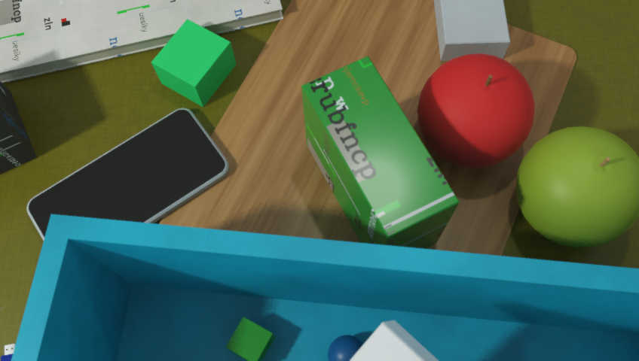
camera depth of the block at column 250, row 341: 0.408 metres
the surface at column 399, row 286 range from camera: 0.362 metres
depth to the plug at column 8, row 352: 0.429 metres
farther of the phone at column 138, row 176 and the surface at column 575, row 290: The phone at column 138, row 176
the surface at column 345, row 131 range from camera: 0.387 metres
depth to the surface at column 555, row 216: 0.402 metres
